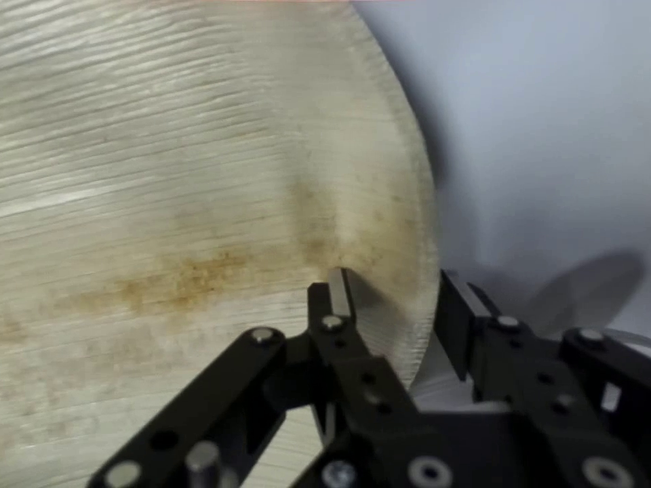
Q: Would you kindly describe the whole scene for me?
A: A pale, ridged object with a curved edge and some brownish stains fills much of the left side of the view. Black gripper jaws with metal fasteners reach in from the bottom, one on either side of the object's edge. The background is a plain, light bluish-grey surface with some soft shadows.
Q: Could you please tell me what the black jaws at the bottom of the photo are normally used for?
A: Gripping and holding objects.
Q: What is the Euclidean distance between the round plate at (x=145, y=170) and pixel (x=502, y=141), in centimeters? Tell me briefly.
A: Best guess: 14.2 centimetres.
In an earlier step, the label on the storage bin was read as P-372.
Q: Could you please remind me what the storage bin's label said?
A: The storage bin's label said P-372.
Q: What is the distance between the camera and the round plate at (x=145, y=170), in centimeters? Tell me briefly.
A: Somewhere near 19.2 centimetres.
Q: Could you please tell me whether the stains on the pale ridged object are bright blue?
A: No, they're brownish.
